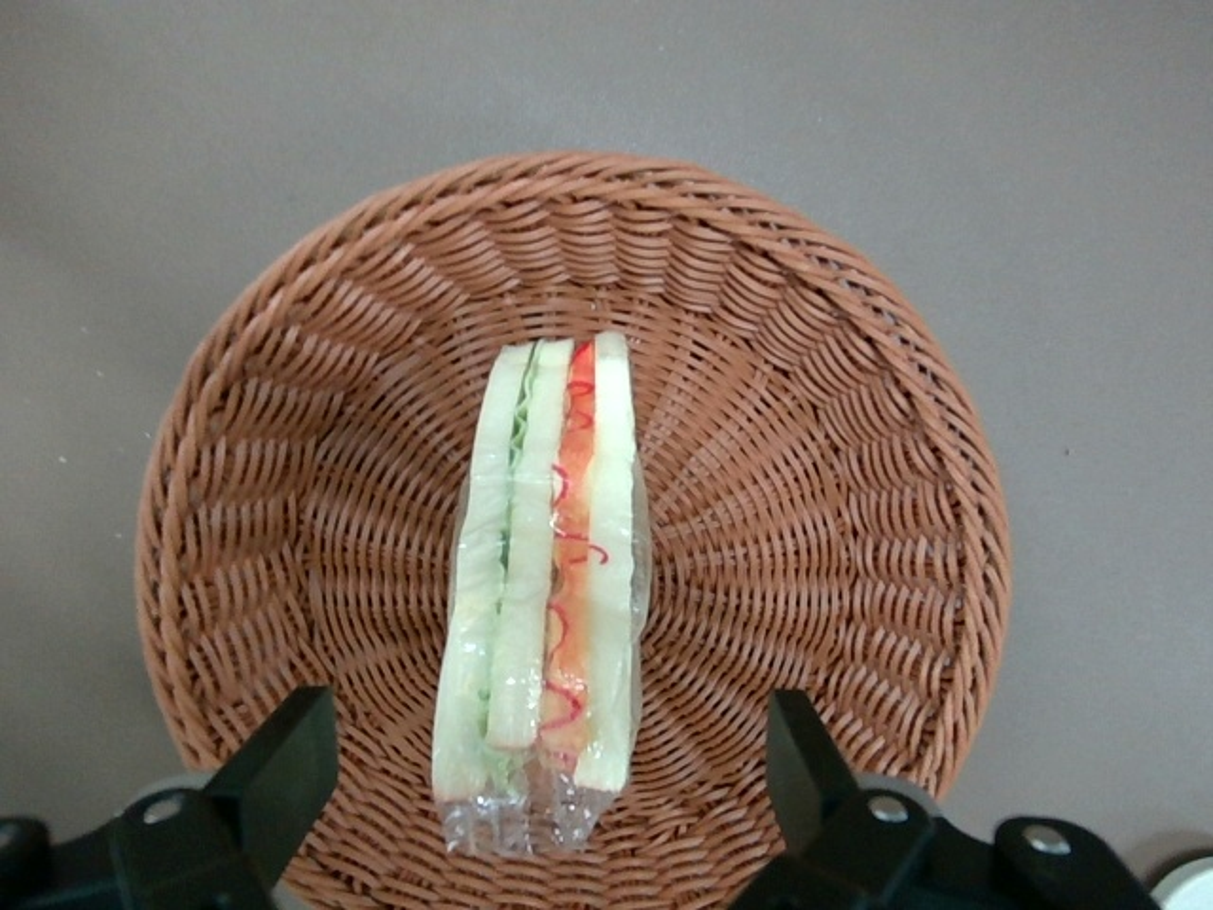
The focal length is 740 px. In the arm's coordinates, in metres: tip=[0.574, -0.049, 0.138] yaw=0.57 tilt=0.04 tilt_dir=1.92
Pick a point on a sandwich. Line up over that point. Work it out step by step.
Sandwich: pixel (544, 588)
Where the gripper would land: (562, 663)
Gap right in the image ~ -0.005 m
Gap up in the image ~ 0.015 m
Image right, in the arm's axes = (cos(yaw), sin(yaw)) = (cos(0.57), sin(0.57)) = (0.842, 0.540)
Image up, in the arm's axes = (-sin(yaw), cos(yaw)) = (-0.540, 0.842)
Move = gap right * image right + gap up * image up = -0.005 * (0.842, 0.540) + 0.015 * (-0.540, 0.842) = (-0.012, 0.010) m
Goal = tip + move = (0.574, -0.049) + (-0.012, 0.010) = (0.562, -0.039) m
Distance to move = sqrt((-0.012)**2 + 0.010**2) = 0.016 m
Lined up before moving (within 0.02 m)? 0.016 < 0.02, so yes
